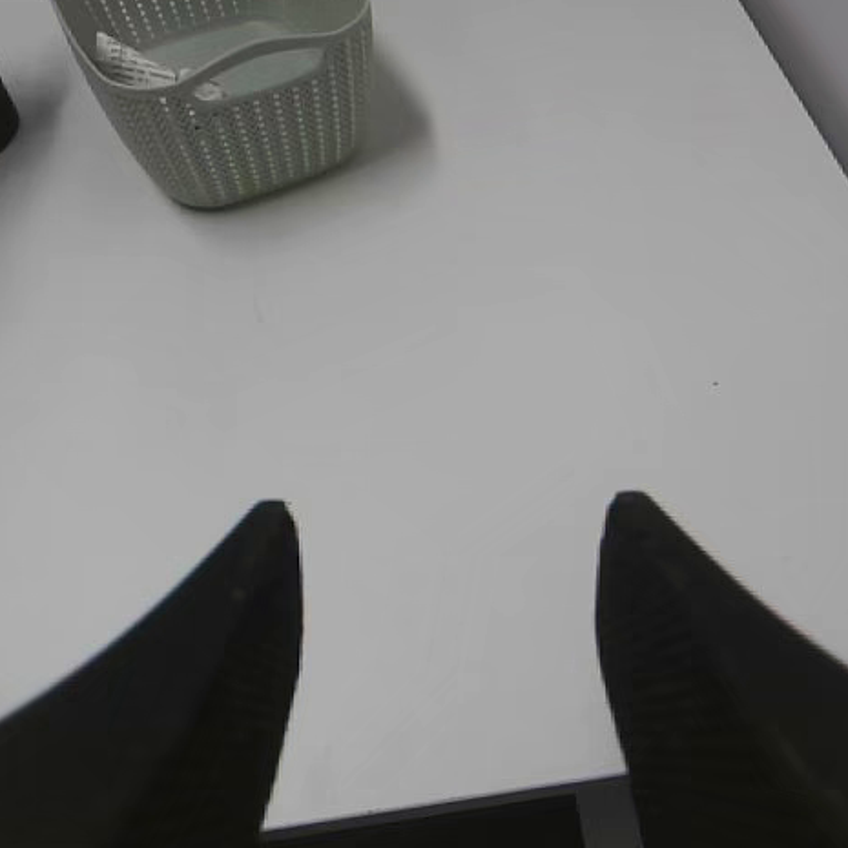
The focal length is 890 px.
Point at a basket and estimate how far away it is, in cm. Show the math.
Location: (281, 41)
Edge pixels: (93, 90), (369, 90)
Size in pixels = 369 − 93 = 276 px
Physical size ≈ 13.8 cm
Distance from the camera = focal length × physical size ÷ size in pixels = 890 × 13.8 ÷ 276 = 44.5 cm
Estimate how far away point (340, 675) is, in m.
0.339
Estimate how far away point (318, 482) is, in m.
0.390
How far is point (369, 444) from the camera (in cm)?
40.0
